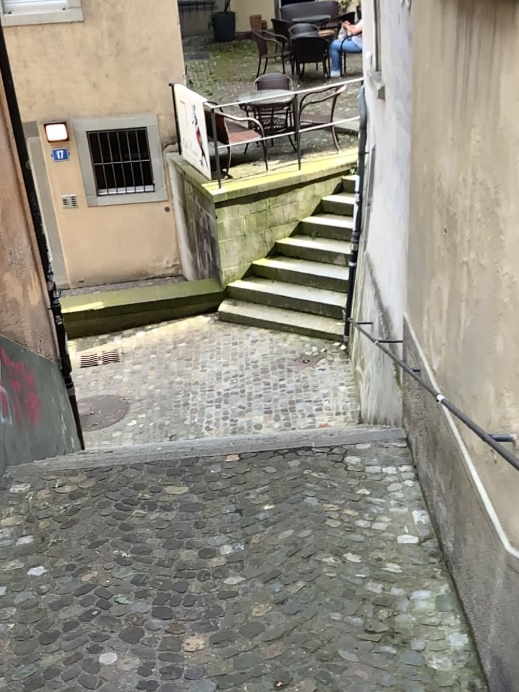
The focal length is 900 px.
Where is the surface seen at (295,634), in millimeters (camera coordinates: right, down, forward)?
(158, 1284, 3942)

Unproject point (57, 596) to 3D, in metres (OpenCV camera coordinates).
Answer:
(-0.96, 1.19, 4.28)

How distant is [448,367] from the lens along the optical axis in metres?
4.00

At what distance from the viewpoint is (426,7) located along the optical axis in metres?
3.97

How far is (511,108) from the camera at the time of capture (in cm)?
282

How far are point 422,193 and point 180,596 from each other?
7.30 ft

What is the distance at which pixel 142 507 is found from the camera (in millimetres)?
4934

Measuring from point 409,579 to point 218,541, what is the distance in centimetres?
101

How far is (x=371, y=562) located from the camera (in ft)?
14.3

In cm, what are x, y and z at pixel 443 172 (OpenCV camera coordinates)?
(78, -74, 383)

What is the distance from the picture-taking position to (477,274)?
339cm

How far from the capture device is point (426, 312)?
4338 millimetres

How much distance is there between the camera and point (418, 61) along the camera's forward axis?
4.13 m

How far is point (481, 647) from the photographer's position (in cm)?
359
